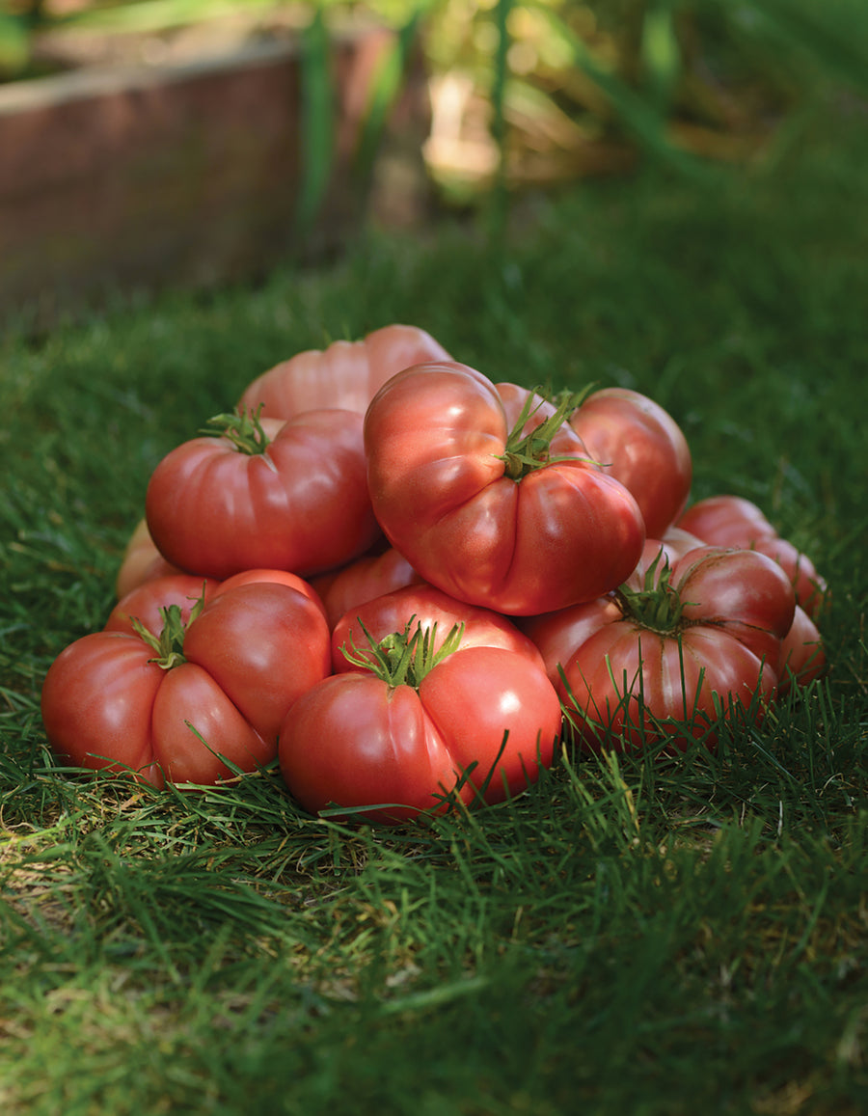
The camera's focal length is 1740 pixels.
The longest visible dimension of the pile of tomato at (427, 592) is 26.9 cm.
A ruler laid along the tomato at (189, 687) would read about 10.3 cm.
